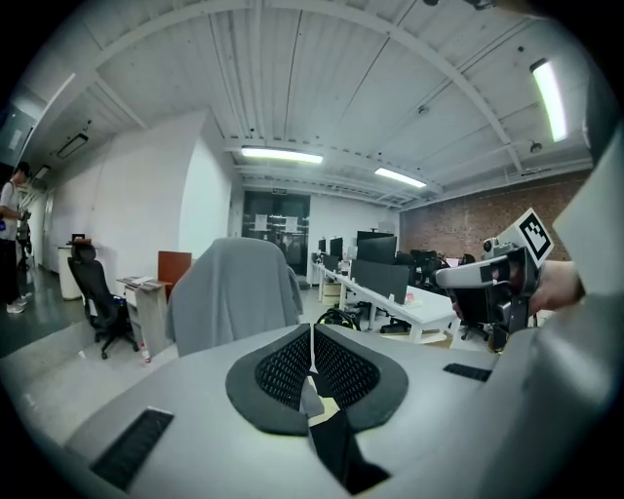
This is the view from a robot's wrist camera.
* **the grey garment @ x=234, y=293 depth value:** 42cm
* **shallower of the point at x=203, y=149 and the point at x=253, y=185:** The point at x=203, y=149
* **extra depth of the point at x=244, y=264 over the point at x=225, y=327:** 16cm
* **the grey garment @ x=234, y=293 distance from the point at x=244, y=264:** 11cm
